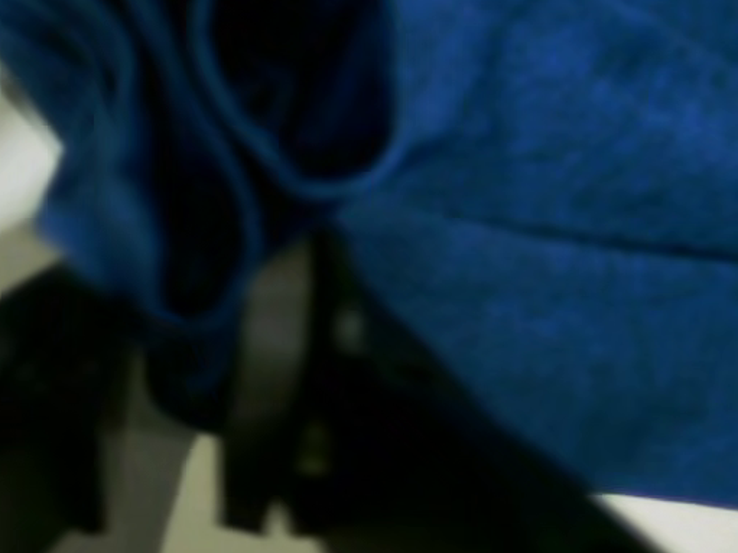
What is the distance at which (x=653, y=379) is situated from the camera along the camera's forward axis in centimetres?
15.9

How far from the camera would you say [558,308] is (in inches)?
5.88

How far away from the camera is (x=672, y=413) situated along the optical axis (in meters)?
0.163

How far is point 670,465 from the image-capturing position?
6.50 inches

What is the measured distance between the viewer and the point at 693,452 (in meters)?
0.167
